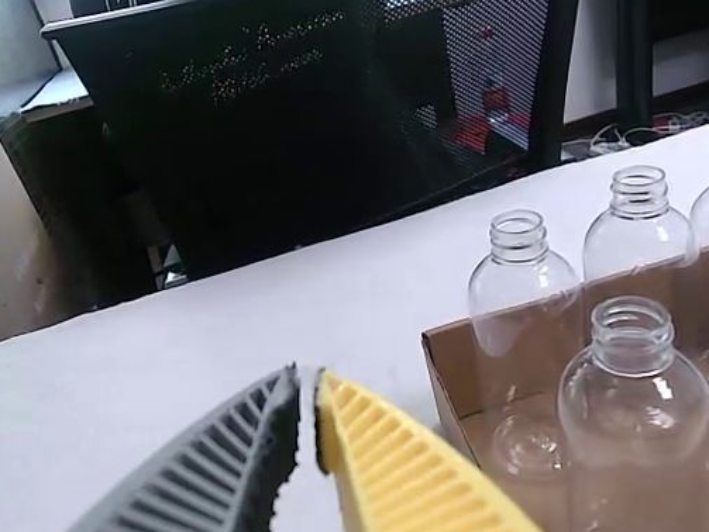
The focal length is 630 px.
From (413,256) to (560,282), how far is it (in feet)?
0.763

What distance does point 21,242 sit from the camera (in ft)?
5.430

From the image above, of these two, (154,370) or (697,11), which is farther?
(697,11)

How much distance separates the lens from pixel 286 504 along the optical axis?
0.304 metres

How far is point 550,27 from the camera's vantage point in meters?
0.683

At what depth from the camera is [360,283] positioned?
18.16 inches

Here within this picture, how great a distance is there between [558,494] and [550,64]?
1.861 feet

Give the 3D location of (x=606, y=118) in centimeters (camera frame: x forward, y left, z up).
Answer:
(258.1, -102.6, 60.0)

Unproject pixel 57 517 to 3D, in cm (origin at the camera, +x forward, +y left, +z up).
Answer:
(33.3, 15.4, -13.0)

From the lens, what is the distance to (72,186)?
2106mm

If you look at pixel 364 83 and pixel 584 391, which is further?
pixel 364 83

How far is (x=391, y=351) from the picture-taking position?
0.384 meters

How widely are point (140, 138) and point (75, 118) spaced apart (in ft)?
5.204

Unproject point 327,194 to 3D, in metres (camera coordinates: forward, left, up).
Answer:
(0.752, 0.032, 0.085)

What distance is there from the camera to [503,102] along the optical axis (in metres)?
0.729

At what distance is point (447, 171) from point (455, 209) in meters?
0.261

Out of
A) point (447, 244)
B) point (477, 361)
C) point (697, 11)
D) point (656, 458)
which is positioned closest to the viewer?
point (656, 458)

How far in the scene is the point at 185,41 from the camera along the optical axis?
0.588 metres

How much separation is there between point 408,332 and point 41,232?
1.679 metres

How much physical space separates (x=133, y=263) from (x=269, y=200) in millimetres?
1694

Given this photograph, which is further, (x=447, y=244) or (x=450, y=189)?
(x=450, y=189)

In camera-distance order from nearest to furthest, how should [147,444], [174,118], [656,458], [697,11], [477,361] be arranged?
[656,458]
[477,361]
[147,444]
[174,118]
[697,11]

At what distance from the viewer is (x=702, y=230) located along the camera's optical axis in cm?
26.1
